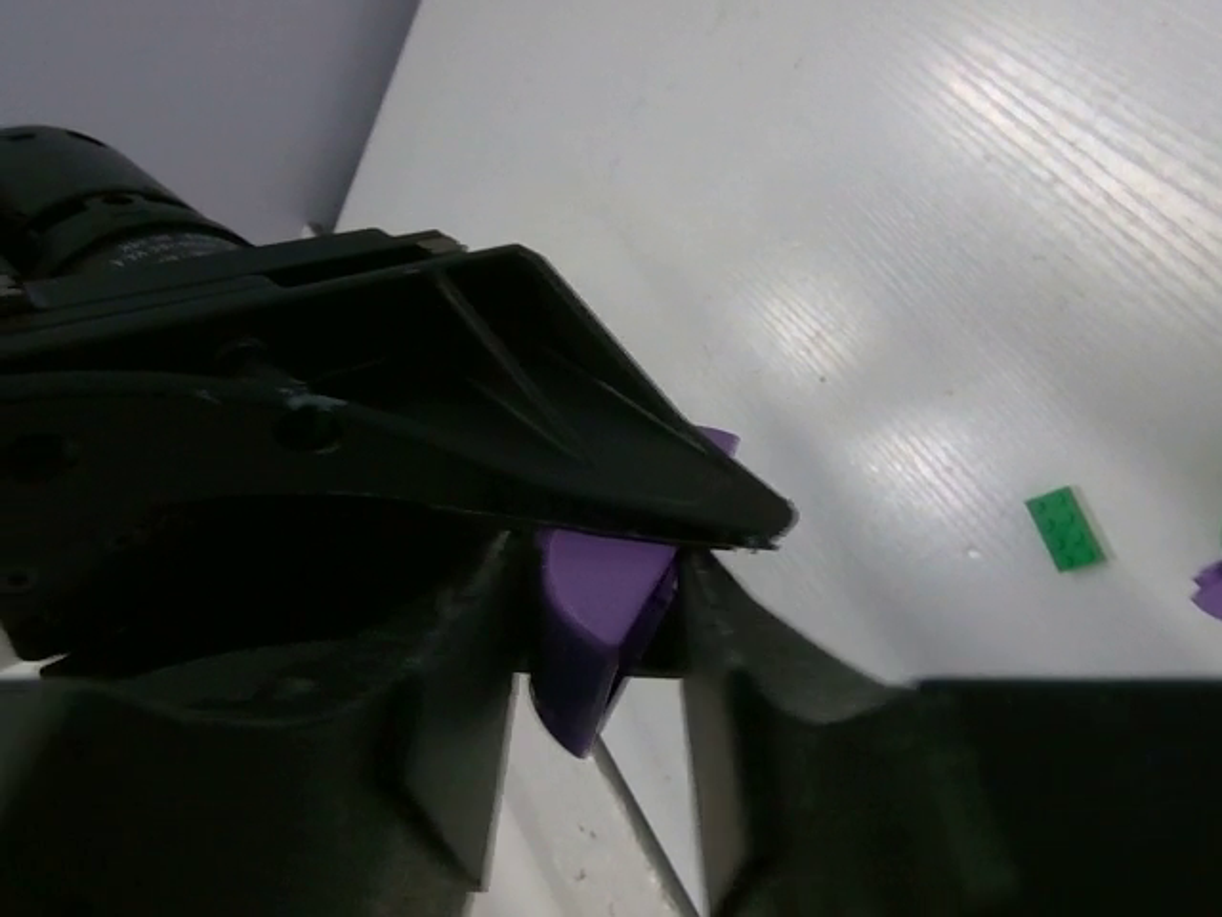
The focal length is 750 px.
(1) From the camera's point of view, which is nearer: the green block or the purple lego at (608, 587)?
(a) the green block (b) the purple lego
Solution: (b)
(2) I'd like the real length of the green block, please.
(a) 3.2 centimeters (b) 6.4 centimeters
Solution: (a)
